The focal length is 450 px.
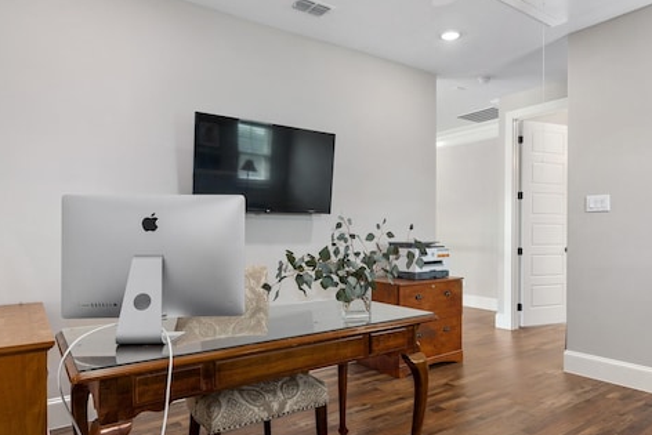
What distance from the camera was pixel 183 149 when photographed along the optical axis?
3181 millimetres

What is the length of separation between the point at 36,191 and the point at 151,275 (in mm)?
1743

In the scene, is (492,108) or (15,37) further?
(492,108)

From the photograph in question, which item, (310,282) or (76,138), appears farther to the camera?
(76,138)

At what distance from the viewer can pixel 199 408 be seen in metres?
1.78

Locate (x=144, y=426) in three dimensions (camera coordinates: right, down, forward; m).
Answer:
(-1.05, 1.22, 2.62)

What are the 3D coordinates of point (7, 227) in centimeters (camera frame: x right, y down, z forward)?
(-176, 6, 260)

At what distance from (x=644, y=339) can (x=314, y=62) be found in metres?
3.27

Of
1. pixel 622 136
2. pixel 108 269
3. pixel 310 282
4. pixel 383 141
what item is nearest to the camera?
pixel 108 269

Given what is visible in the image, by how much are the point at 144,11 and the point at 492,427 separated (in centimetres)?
336

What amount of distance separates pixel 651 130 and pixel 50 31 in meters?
3.93

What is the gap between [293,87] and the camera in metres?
3.69

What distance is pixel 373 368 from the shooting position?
143 inches

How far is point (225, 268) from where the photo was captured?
1435 millimetres

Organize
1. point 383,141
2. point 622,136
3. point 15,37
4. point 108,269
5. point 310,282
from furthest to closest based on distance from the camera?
1. point 383,141
2. point 622,136
3. point 15,37
4. point 310,282
5. point 108,269

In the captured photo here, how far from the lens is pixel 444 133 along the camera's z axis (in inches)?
274

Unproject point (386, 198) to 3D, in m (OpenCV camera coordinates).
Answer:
(0.56, -0.18, 4.20)

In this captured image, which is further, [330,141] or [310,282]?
[330,141]

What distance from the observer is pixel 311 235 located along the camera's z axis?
3.75m

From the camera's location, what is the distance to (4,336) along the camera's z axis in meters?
1.70

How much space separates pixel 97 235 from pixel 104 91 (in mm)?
1859

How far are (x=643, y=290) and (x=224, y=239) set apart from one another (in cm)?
313

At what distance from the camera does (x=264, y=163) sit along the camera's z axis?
3390 millimetres
